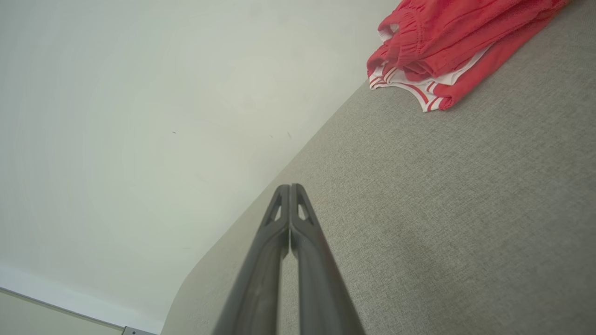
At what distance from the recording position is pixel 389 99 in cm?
31.8

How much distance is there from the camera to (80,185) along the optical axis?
0.679m

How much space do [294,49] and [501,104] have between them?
0.458 metres

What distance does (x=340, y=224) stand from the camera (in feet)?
0.826

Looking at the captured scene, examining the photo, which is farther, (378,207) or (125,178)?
(125,178)

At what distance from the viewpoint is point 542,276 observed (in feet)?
0.366

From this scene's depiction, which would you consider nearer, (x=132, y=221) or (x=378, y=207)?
(x=378, y=207)

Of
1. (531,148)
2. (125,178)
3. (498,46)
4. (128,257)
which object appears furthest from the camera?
(128,257)

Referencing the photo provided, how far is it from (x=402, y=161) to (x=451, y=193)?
66mm

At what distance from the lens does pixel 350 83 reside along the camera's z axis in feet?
1.841

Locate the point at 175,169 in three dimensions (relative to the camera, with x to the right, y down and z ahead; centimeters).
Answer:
(-36.0, -4.3, 66.3)

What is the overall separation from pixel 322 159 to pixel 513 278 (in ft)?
0.955

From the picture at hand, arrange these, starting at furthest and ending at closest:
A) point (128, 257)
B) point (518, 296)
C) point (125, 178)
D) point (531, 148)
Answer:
point (128, 257), point (125, 178), point (531, 148), point (518, 296)

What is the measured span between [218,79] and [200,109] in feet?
0.298

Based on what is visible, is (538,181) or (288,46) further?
(288,46)

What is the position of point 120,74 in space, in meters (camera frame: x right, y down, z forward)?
(-0.431, -0.267, 0.538)

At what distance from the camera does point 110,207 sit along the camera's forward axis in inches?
28.42

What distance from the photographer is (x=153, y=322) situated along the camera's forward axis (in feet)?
3.438

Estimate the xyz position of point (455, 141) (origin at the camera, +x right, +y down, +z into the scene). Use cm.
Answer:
(13.5, -3.7, 19.3)

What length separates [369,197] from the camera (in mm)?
239

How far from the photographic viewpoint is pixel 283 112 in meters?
0.592

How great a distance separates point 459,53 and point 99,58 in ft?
2.347

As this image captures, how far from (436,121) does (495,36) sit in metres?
0.082
